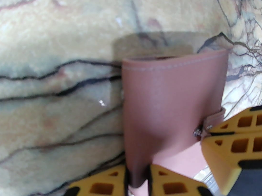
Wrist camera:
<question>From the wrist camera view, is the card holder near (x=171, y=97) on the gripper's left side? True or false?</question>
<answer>false</answer>
